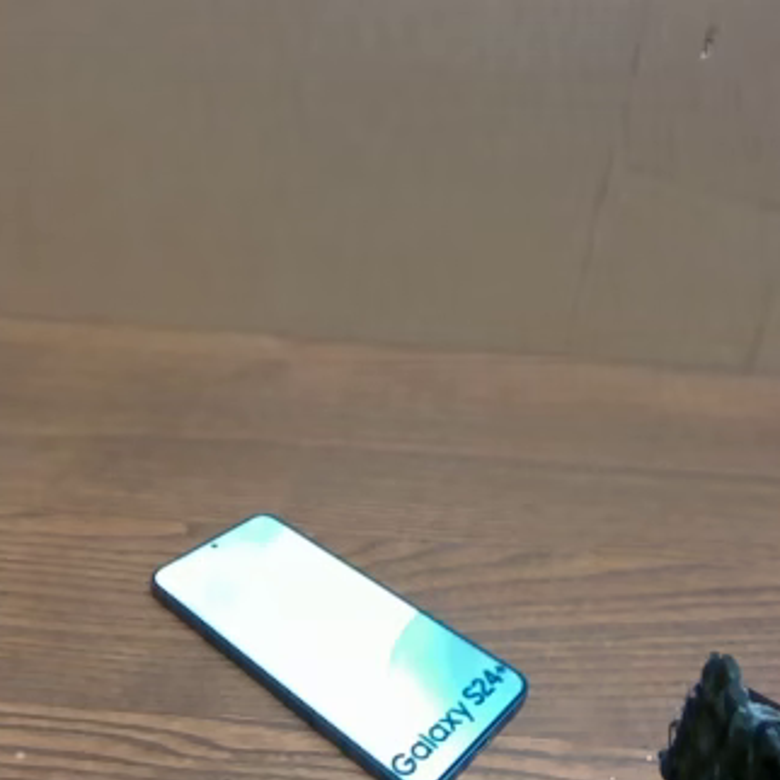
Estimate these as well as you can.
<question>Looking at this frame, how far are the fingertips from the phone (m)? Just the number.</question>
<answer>0.23</answer>
